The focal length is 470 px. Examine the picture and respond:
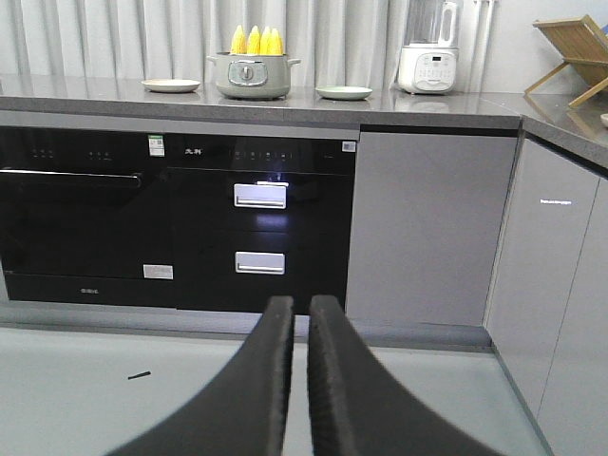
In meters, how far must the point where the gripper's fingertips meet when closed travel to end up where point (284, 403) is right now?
0.031

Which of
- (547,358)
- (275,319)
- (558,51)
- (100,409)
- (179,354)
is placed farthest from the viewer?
(558,51)

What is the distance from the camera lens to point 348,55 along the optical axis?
75.75 inches

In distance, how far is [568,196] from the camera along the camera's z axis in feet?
3.593

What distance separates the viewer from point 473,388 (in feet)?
4.824

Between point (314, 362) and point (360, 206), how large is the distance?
1.377 metres

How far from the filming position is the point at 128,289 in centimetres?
164.0

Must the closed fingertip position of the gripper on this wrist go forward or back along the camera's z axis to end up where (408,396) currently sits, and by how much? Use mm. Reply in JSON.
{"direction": "back", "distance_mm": 44}

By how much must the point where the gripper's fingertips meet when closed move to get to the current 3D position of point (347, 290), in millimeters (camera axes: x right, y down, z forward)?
(148, 229, 1480)

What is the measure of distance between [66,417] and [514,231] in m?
1.378

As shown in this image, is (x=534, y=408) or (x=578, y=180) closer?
(x=578, y=180)

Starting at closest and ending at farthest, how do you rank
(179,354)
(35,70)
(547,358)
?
(547,358)
(179,354)
(35,70)

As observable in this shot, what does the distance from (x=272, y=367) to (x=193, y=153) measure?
1.415 metres

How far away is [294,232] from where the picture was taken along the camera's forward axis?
153.0cm

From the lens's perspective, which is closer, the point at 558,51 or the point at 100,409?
the point at 100,409

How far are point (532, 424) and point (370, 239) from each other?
674 mm

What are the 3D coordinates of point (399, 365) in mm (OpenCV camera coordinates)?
(317, 500, 1568)

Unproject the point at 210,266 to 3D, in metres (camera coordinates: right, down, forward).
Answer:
(-0.315, 0.177, 1.593)

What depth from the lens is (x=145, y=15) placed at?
1902mm

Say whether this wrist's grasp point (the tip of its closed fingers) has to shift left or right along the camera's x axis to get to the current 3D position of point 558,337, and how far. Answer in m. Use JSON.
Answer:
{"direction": "right", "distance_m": 0.600}

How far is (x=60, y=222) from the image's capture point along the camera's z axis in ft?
5.084

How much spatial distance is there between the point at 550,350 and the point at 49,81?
6.167 feet

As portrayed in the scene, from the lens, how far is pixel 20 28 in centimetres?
198.2

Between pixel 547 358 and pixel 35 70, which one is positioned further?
pixel 35 70

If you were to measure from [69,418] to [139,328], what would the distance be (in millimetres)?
424

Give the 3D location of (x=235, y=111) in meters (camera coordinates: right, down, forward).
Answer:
(-0.201, -0.302, 1.384)

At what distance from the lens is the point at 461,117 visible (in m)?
1.355
